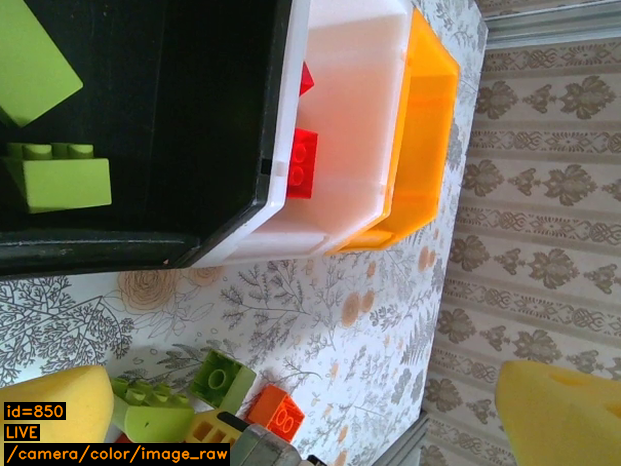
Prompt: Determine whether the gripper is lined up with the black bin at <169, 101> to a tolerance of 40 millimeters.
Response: No

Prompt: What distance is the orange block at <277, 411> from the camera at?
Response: 318 millimeters

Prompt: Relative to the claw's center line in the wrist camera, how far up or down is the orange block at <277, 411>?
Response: Down by 194 millimeters

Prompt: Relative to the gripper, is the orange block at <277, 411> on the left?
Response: Yes

